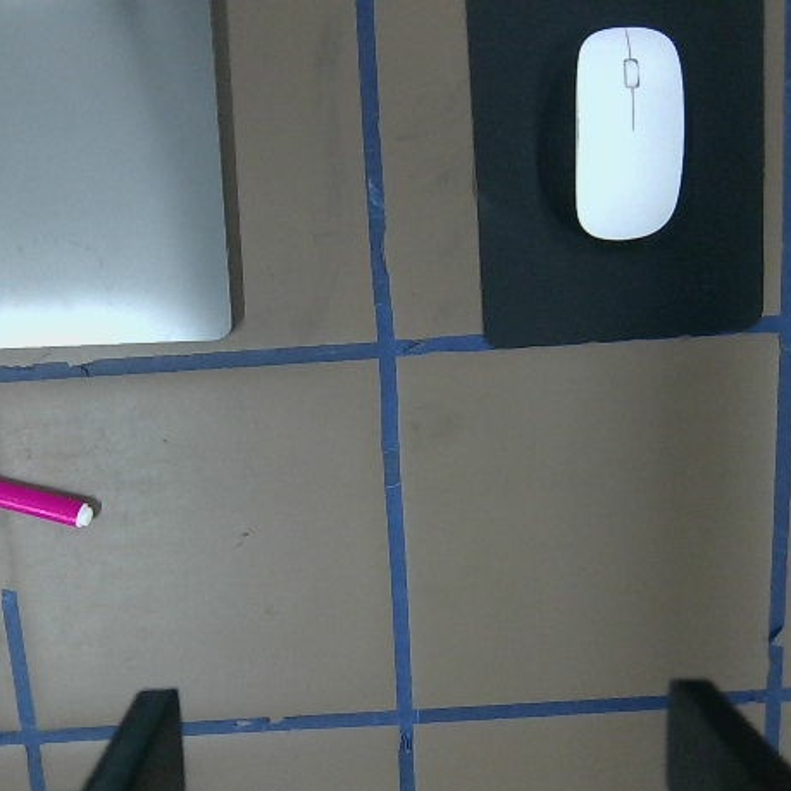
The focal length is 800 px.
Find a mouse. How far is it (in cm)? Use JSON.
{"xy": [631, 130], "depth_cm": 43.1}
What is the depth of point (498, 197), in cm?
46.1
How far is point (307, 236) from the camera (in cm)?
46.6
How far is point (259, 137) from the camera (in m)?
0.455
